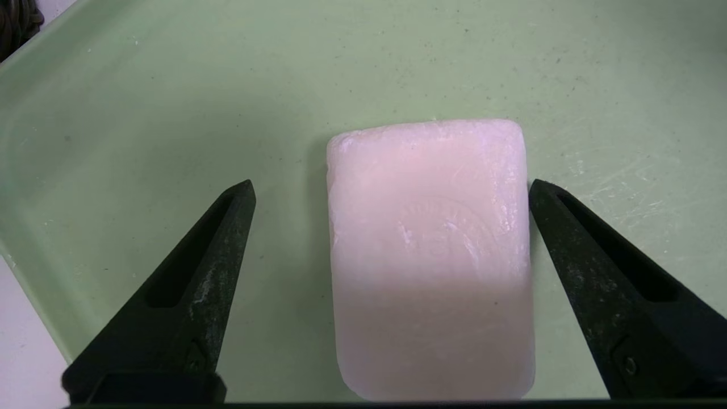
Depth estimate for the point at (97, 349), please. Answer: 0.065 m
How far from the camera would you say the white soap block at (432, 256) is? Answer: 0.103 m
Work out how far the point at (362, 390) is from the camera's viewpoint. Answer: 0.109 m
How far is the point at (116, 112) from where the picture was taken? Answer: 0.148 m
